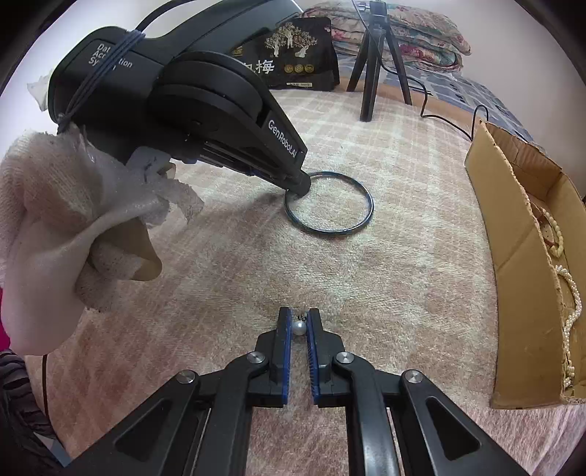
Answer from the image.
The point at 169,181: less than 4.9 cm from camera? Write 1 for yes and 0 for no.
0
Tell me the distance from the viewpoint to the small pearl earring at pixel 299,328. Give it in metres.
0.119 m
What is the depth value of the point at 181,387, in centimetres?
5.8 cm
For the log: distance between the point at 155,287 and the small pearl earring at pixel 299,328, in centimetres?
11.0 cm
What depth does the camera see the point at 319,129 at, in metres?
0.237 m
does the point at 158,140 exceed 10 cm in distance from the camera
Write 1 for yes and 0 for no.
0
